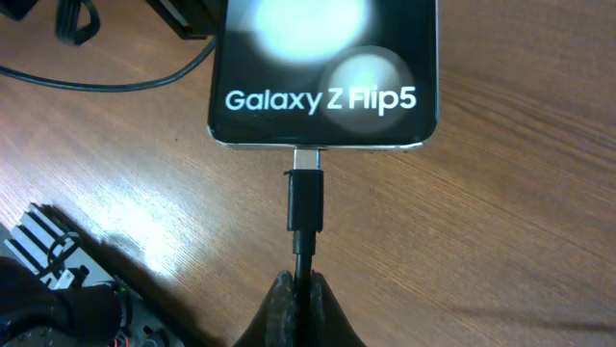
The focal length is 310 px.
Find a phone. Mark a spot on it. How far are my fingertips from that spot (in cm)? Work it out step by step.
Where the fingertips would meet: at (304, 287), depth ≈ 9.5 cm
Phone: at (325, 78), depth ≈ 8.4 cm
Forward = object depth − fingertip depth = 8.4 − 9.5 = -1.1 cm
Right of the fingertips ≈ 0.6 cm
Down from the fingertips ≈ -6.0 cm
Distance = √(forward² + right² + down²) = √((-1.1)² + 0.6² + (-6.0)²) = 6.1 cm
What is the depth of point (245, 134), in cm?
8.6
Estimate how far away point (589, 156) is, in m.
0.268
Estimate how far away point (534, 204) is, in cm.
27.0
